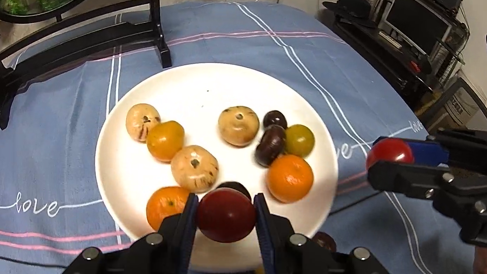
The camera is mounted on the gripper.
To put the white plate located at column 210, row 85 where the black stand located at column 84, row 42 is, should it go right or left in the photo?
left
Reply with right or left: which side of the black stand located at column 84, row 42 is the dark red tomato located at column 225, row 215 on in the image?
right
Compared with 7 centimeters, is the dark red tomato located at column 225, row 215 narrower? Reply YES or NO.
YES.
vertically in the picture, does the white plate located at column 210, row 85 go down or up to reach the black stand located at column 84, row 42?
up
